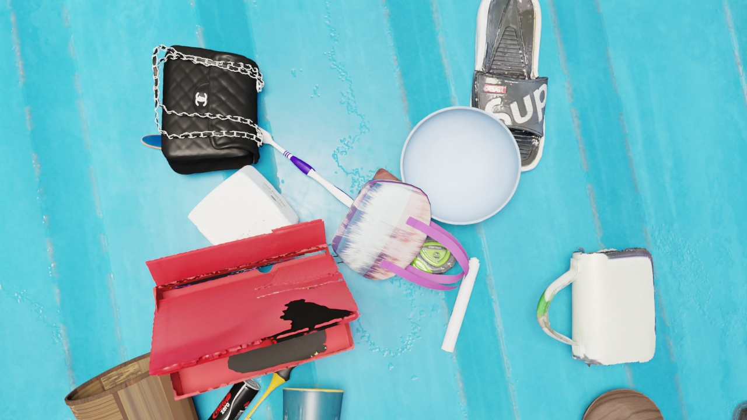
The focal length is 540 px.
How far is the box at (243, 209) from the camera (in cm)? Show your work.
Edges: (211, 243), (276, 189)
Actual size parallel to the image plane ≈ 11.1 cm
Size in pixels = √((276 − 211)² + (243 − 189)²) = 85 px
Depth = focal length × actual size / size in pixels = 540 × 11.1 / 85 = 70.5 cm
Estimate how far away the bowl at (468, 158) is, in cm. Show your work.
Edges: (400, 165), (520, 165)
Actual size parallel to the image plane ≈ 15.9 cm
Size in pixels = 520 − 400 = 120 px
Depth = focal length × actual size / size in pixels = 540 × 15.9 / 120 = 71.5 cm
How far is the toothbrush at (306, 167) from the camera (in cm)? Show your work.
Edges: (258, 132), (351, 205)
Actual size parallel to the image plane ≈ 16.0 cm
Size in pixels = √((351 − 258)² + (205 − 132)²) = 118 px
Depth = focal length × actual size / size in pixels = 540 × 16.0 / 118 = 73.2 cm
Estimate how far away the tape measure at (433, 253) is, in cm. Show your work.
Edges: (421, 246), (453, 266)
Actual size parallel to the image plane ≈ 5.1 cm
Size in pixels = √((453 − 421)² + (266 − 246)²) = 38 px
Depth = focal length × actual size / size in pixels = 540 × 5.1 / 38 = 72.5 cm
